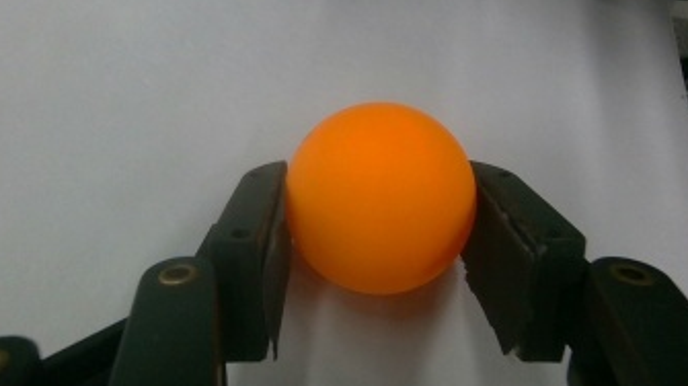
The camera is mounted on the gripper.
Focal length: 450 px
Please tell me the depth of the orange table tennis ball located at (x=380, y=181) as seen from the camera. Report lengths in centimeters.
7.0 centimeters.
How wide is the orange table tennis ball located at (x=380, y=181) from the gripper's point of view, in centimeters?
3.4 centimeters.
